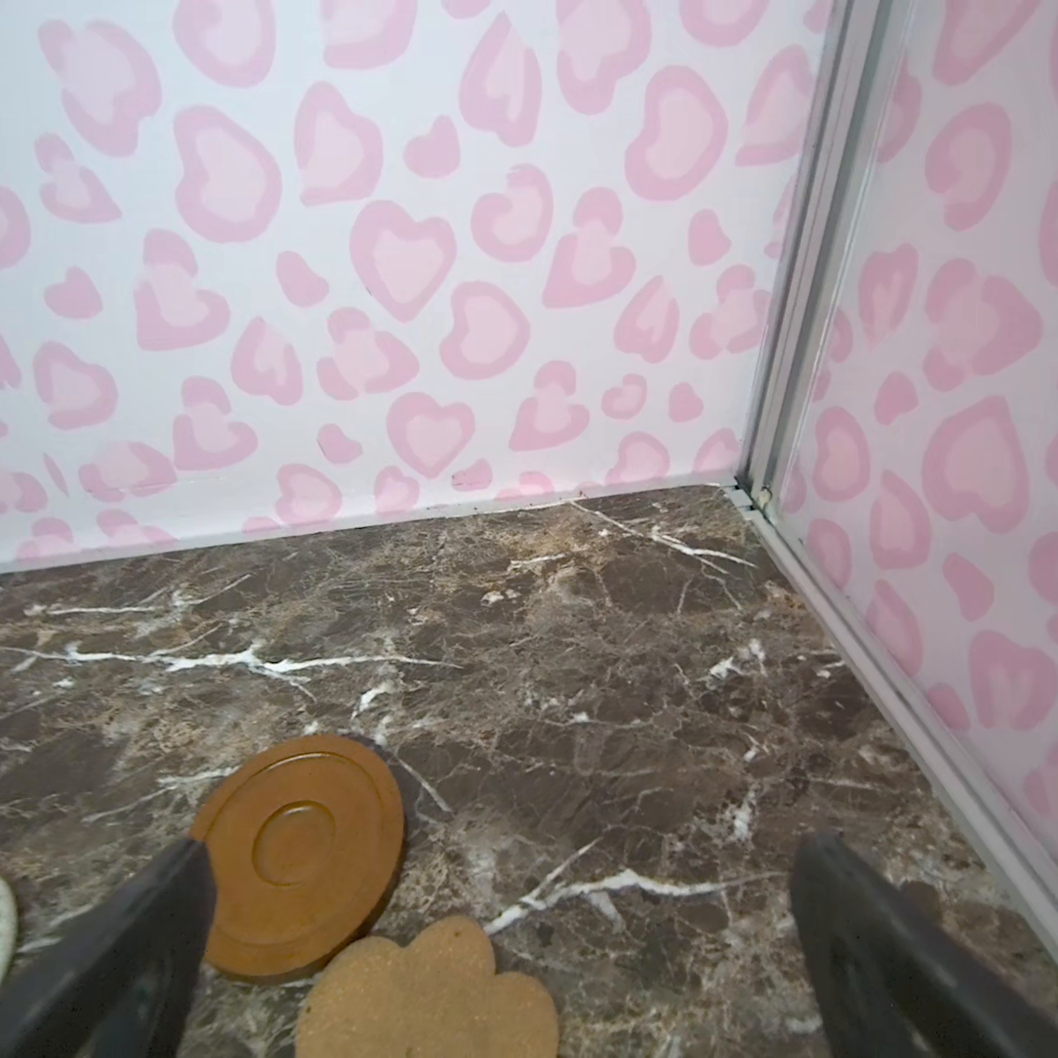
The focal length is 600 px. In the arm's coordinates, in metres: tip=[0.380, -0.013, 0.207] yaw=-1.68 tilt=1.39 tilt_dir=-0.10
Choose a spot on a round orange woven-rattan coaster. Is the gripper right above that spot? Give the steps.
Round orange woven-rattan coaster: pixel (301, 824)
Going straight down, the gripper lands: below the picture
Error right in the picture ≈ -0.112 m
Error up in the picture ≈ 0.114 m
Picture right, in the arm's axes = (cos(yaw), sin(yaw)) = (cos(-1.68), sin(-1.68)) = (-0.109, -0.994)
Picture up, in the arm's axes = (-sin(yaw), cos(yaw)) = (0.994, -0.109)
Move = error right · picture right + error up · picture up = -0.112 · (-0.109, -0.994) + 0.114 · (0.994, -0.109) = (0.126, 0.099) m
New position = tip + move = (0.380, -0.013) + (0.126, 0.099) = (0.506, 0.086) m
Distance to move = √(0.126² + 0.099²) = 0.160 m
Lined up (within 0.02 m)? 0.160 ≥ 0.02, so no
